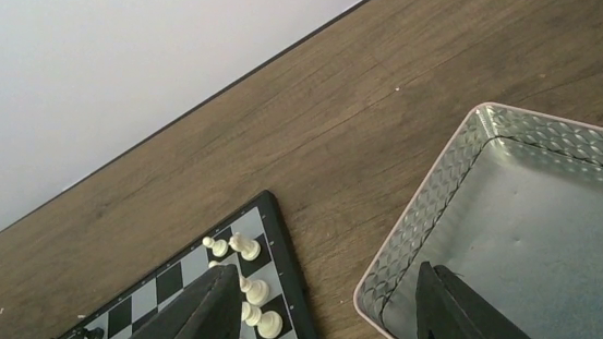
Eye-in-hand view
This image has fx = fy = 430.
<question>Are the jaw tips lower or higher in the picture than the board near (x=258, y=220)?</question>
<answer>The jaw tips are lower in the picture.</answer>
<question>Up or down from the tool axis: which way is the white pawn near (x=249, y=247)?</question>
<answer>It's down in the gripper's frame.</answer>
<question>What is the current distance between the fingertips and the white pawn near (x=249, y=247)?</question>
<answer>28.8cm from the fingertips.</answer>
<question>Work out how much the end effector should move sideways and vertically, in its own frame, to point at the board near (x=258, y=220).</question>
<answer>Move the gripper 6.2cm left and 16.6cm down.</answer>
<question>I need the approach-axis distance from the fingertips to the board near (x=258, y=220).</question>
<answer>Around 25.4cm forward.</answer>
